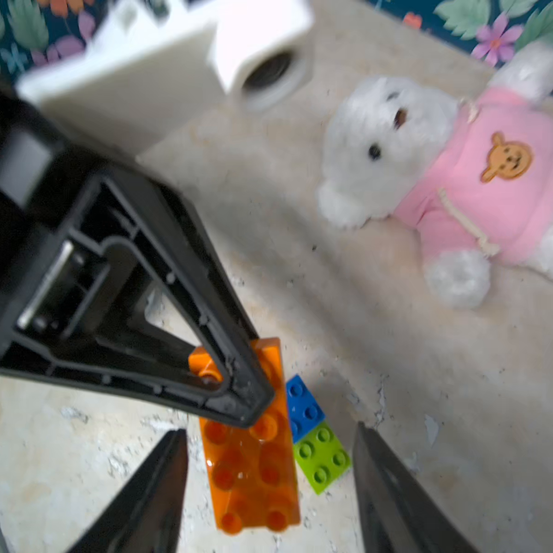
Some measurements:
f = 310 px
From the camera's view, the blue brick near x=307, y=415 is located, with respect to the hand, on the right.
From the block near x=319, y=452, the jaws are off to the left as seen in the photo.
